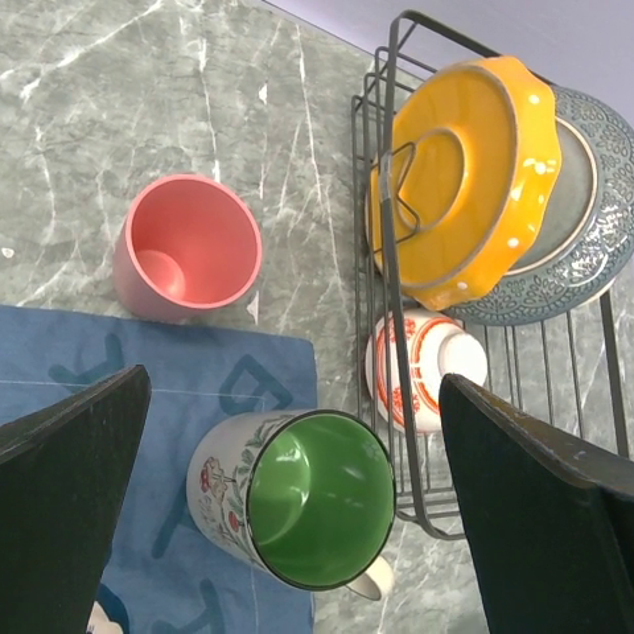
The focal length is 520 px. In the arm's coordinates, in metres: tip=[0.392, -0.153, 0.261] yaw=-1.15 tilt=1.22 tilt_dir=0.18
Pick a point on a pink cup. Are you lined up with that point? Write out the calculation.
Pink cup: pixel (189, 243)
Where the gripper would land, going straight down: (112, 424)
Error right in the image ≈ 0.029 m
Error up in the image ≈ 0.123 m
Image right, in the arm's axes = (cos(yaw), sin(yaw)) = (cos(-1.15), sin(-1.15)) = (0.408, -0.913)
Image up, in the arm's axes = (-sin(yaw), cos(yaw)) = (0.913, 0.408)
Move = error right * image right + error up * image up = 0.029 * (0.408, -0.913) + 0.123 * (0.913, 0.408) = (0.124, 0.024) m
Target = tip + move = (0.392, -0.153) + (0.124, 0.024) = (0.516, -0.129) m
Length of the move = sqrt(0.124^2 + 0.024^2) = 0.126 m
Lined up (within 0.02 m)? 0.126 >= 0.02, so no
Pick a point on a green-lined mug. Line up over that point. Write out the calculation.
Green-lined mug: pixel (292, 489)
Where the gripper would land, going straight down: (112, 424)
Error right in the image ≈ 0.133 m
Error up in the image ≈ -0.042 m
Image right, in the arm's axes = (cos(yaw), sin(yaw)) = (cos(-1.15), sin(-1.15)) = (0.408, -0.913)
Image up, in the arm's axes = (-sin(yaw), cos(yaw)) = (0.913, 0.408)
Move = error right * image right + error up * image up = 0.133 * (0.408, -0.913) + (-0.042) * (0.913, 0.408) = (0.016, -0.139) m
Target = tip + move = (0.392, -0.153) + (0.016, -0.139) = (0.408, -0.292) m
Length of the move = sqrt(0.016^2 + (-0.139)^2) = 0.140 m
Lined up before moving (within 0.02 m)? 0.140 >= 0.02, so no
